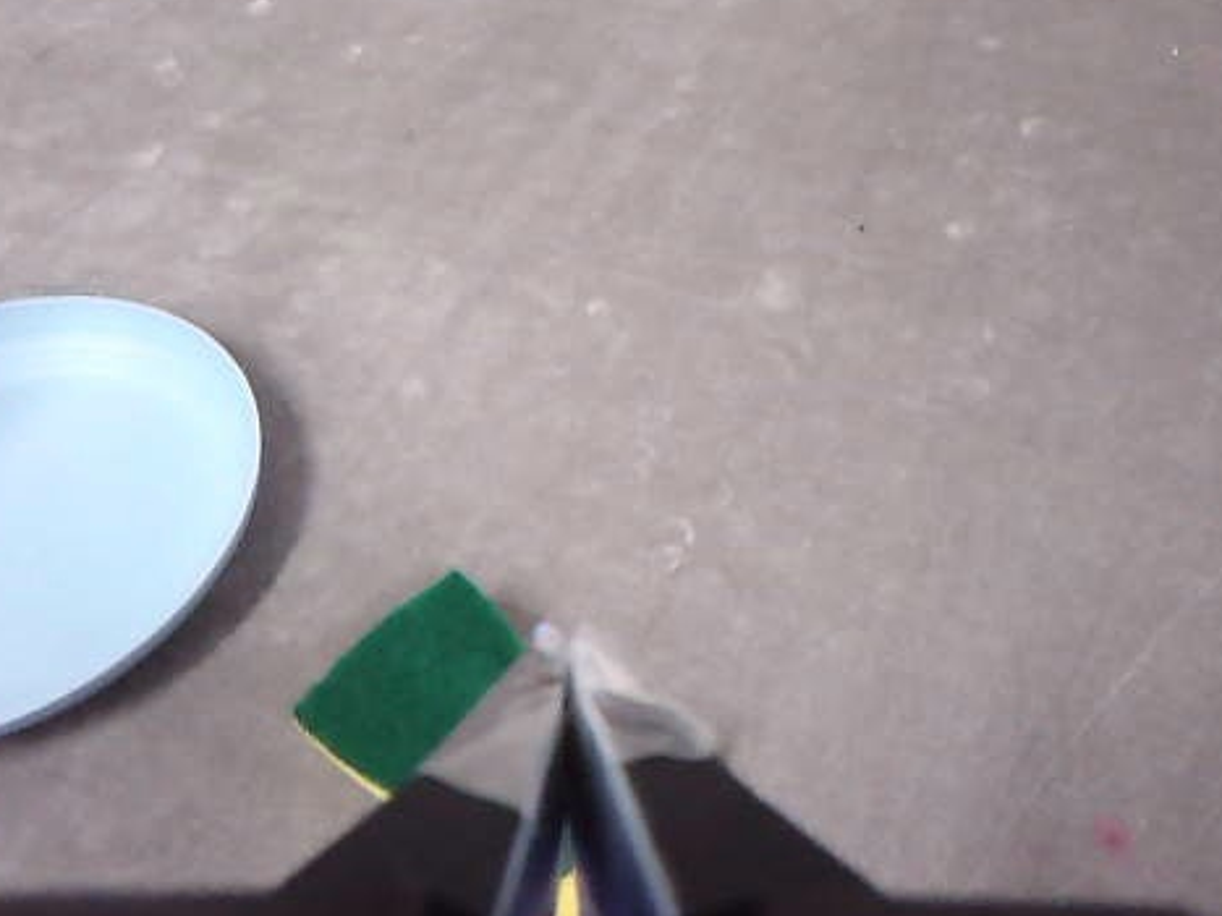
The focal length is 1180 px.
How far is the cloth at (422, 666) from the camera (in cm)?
35.1
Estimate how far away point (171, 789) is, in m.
0.37
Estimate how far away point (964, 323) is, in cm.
48.0
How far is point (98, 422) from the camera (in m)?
0.47
